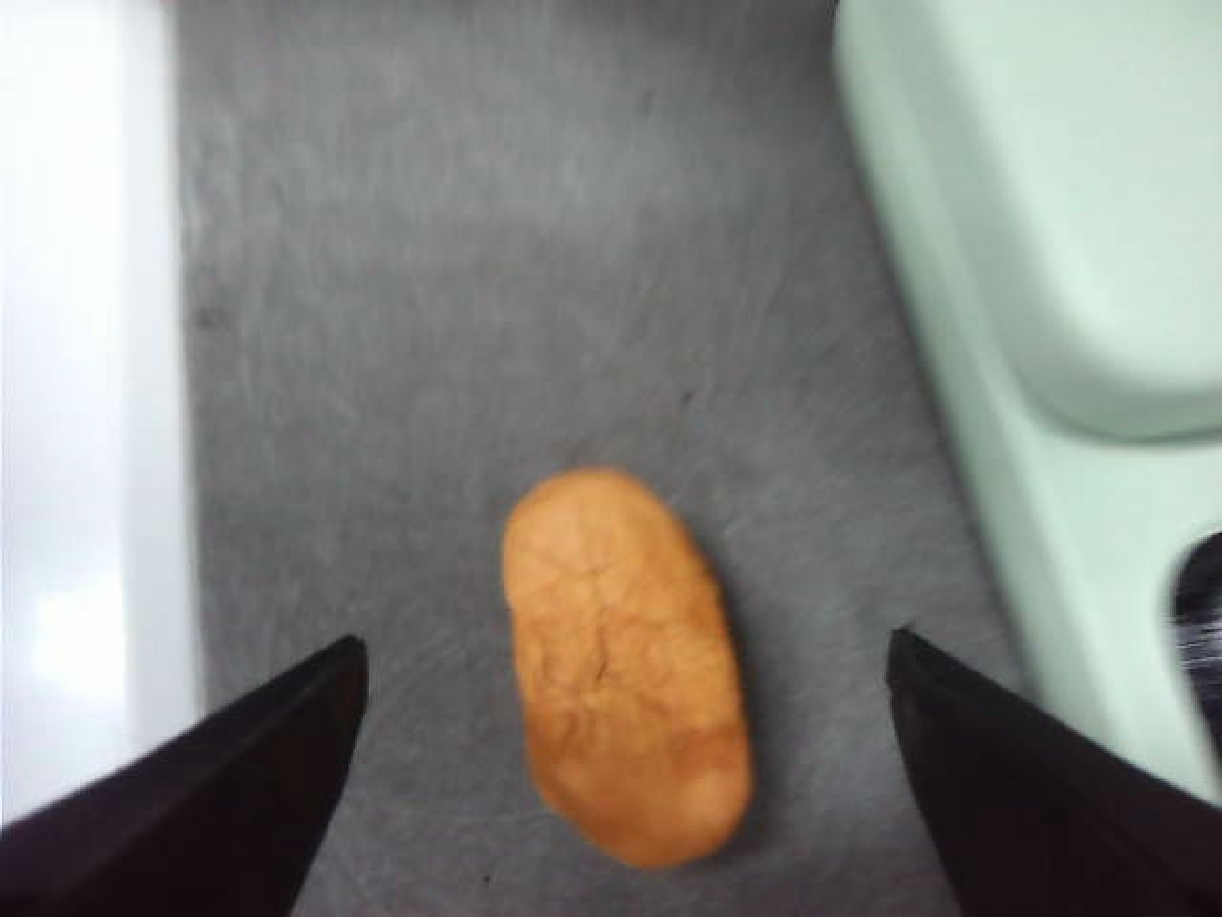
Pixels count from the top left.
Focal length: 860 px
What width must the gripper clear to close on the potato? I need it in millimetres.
50 mm

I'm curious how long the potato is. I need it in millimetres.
92 mm

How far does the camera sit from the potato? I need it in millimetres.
191 mm

